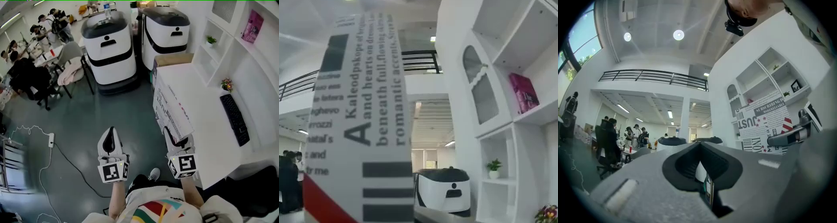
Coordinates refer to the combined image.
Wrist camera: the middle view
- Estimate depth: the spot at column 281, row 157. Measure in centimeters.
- 78.5 cm.
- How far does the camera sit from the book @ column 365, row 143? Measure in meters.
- 0.053 m.
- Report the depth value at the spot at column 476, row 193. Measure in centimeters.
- 107.6 cm.
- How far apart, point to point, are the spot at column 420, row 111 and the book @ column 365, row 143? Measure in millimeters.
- 3137 mm.
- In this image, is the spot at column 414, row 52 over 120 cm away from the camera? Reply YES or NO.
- YES.
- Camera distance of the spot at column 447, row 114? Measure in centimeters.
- 352.3 cm.
